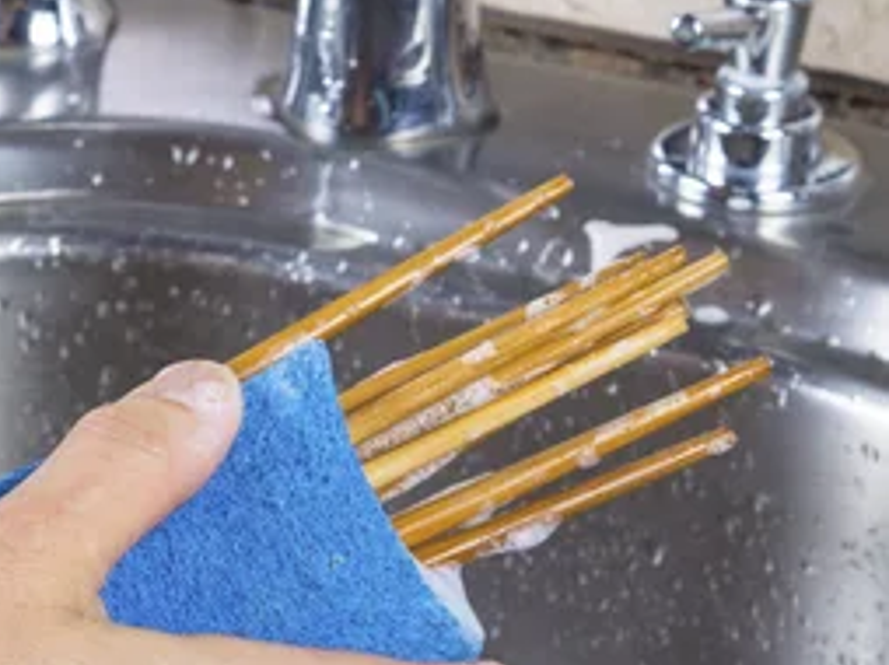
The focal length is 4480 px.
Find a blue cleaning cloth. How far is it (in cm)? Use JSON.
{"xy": [285, 540], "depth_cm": 77.9}
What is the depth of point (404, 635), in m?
0.786
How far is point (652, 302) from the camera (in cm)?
79.7
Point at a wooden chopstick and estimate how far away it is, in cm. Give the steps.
Pixel: (565, 460)
Endpoints: (400, 537), (771, 365)
Size in the image = √((771 - 400)² + (537 - 365)²) = 409 px
True size ≈ 7.3 cm
Depth = focal length · true size / size in the image = 4480 · 7.3 / 409 = 80.0 cm
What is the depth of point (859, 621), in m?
1.024
